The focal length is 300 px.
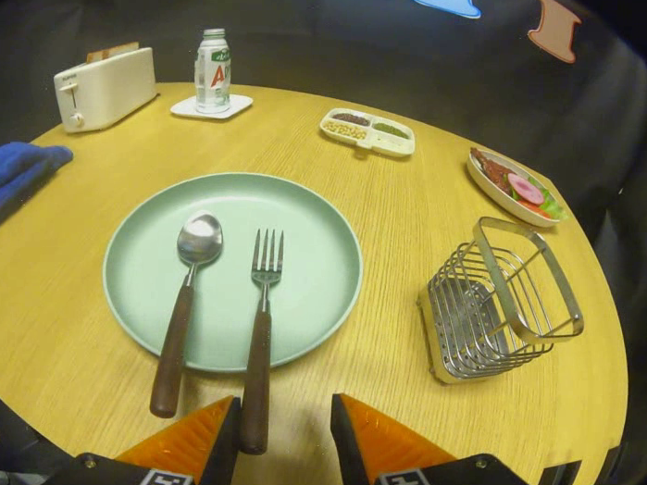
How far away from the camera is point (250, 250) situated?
0.263 meters

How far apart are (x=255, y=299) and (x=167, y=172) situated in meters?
0.252

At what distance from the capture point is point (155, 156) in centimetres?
38.0

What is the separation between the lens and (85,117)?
39.1cm

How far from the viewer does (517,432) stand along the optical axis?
0.186 m

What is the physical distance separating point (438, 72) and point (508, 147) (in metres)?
0.268

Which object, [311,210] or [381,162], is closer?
[311,210]

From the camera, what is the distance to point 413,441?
3.50 inches

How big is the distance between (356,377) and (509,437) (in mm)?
175

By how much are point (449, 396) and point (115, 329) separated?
28.4 cm

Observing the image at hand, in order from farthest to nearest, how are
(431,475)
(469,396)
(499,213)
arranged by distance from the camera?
(499,213) > (469,396) > (431,475)

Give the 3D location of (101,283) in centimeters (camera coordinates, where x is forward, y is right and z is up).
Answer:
(21.9, -20.0, -3.7)

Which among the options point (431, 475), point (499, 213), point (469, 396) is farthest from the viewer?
point (499, 213)

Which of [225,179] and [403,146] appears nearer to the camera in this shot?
[225,179]

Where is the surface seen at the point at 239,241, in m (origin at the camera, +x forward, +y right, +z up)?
(0.268, -0.076, 0.002)

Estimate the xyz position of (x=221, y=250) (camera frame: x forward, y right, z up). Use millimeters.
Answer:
(256, -89, -7)

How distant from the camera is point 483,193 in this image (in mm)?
448

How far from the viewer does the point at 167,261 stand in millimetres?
237

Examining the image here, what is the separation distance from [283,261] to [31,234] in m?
0.313

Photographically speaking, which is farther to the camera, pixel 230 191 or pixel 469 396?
pixel 230 191

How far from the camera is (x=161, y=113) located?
0.493 metres

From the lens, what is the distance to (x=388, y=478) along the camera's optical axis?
60 mm

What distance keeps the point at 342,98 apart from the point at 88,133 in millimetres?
560
